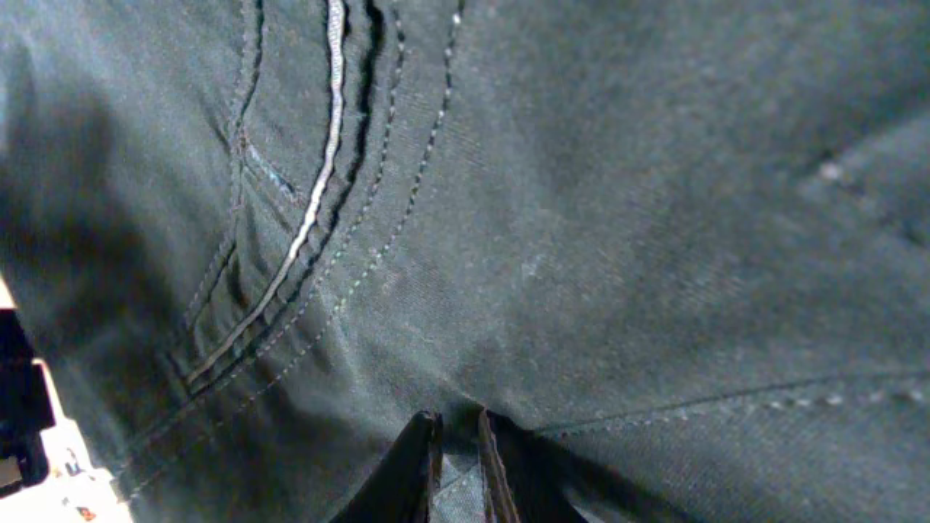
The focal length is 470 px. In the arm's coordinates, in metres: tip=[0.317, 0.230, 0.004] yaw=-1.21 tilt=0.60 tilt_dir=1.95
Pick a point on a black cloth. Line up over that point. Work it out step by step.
Black cloth: at (615, 256)
Going straight down, the gripper lands at: (471, 420)
Gap right in the image ≈ 0.022 m
Gap up in the image ≈ 0.040 m
Image right, in the arm's axes = (cos(yaw), sin(yaw)) = (cos(-1.21), sin(-1.21)) = (0.353, -0.936)
Image up, in the arm's axes = (-sin(yaw), cos(yaw)) = (0.936, 0.353)
Move = gap right · image right + gap up · image up = 0.022 · (0.353, -0.936) + 0.040 · (0.936, 0.353) = (0.045, -0.006) m
Goal = tip + move = (0.317, 0.230) + (0.045, -0.006) = (0.362, 0.224) m
Length of the move = √(0.045² + (-0.006)²) = 0.045 m
Lined up before the move (within 0.02 m)? 0.045 ≥ 0.02, so no
